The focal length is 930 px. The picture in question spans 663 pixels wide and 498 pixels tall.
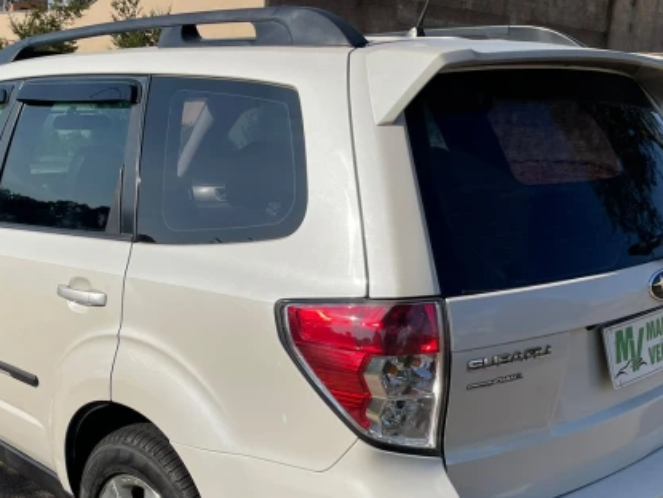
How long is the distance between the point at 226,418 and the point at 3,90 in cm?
194

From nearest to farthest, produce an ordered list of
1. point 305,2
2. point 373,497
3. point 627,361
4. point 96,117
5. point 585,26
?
point 373,497
point 627,361
point 96,117
point 305,2
point 585,26

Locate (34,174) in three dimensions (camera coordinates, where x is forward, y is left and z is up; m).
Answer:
(3.36, 1.07, 0.27)

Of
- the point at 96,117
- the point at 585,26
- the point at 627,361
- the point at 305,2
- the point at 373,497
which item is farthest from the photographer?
the point at 585,26

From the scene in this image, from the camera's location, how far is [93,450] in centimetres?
288

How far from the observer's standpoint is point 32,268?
308 centimetres

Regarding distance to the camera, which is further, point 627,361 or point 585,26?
point 585,26

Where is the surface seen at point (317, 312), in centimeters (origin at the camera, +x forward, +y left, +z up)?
(222, 3, -15)

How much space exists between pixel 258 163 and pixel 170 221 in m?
0.35

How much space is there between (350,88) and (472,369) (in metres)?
0.77

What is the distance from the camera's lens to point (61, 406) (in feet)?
9.68

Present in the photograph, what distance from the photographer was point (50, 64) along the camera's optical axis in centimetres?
346

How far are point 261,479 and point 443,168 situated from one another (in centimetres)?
91

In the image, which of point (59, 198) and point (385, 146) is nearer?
point (385, 146)

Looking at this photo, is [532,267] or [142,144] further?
[142,144]

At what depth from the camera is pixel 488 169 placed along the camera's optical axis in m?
2.47

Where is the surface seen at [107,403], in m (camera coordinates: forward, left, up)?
(2.75, 0.67, -0.46)

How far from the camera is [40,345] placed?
120 inches

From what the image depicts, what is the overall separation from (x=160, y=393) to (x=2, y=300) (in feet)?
3.28

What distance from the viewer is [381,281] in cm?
218

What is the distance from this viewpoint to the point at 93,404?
9.24ft

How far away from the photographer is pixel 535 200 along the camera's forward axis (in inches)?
100

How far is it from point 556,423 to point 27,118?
2227 mm
